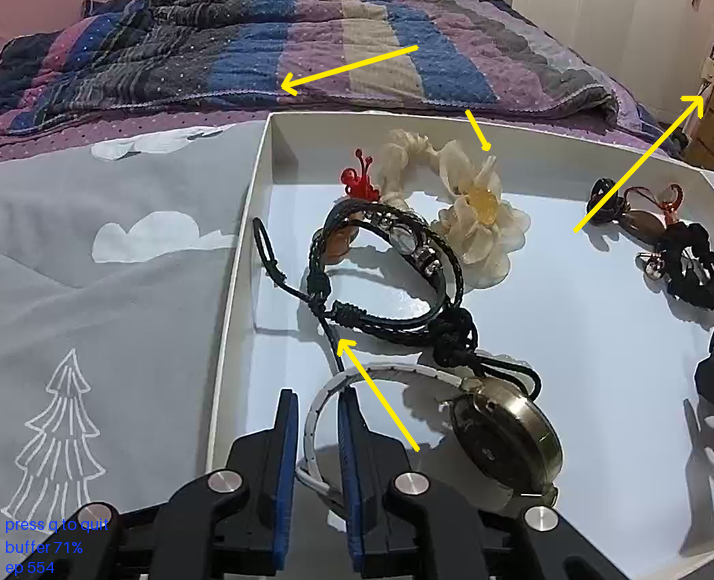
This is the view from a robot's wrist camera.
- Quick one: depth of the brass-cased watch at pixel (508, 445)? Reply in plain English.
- Judging by eye, the brass-cased watch at pixel (508, 445) is 4.3 inches from the camera.
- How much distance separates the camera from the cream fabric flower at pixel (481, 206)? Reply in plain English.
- From the lens, the cream fabric flower at pixel (481, 206) is about 7.7 inches away.
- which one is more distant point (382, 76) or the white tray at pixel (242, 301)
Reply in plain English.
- Depth comparison of point (382, 76) and the white tray at pixel (242, 301): the farther is point (382, 76).
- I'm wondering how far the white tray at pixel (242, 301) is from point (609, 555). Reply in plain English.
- A straight line from point (609, 555) to the white tray at pixel (242, 301) would be 6.8 inches long.
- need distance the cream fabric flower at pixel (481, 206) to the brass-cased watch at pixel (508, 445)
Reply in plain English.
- Straight-line distance, the cream fabric flower at pixel (481, 206) to the brass-cased watch at pixel (508, 445): 4.8 inches.
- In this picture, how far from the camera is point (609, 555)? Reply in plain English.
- The camera is separated from point (609, 555) by 4.5 inches.
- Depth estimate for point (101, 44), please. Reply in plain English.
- The depth at point (101, 44) is 39.8 inches.
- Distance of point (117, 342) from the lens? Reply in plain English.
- The photo places point (117, 342) at a depth of 6.1 inches.
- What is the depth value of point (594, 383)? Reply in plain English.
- Relative to the camera, point (594, 383) sits at a depth of 6.4 inches.
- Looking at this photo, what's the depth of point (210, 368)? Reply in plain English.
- From the lens, point (210, 368) is about 6.1 inches away.
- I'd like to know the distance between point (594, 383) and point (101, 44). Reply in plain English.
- Point (594, 383) and point (101, 44) sit about 59.3 inches from each other.
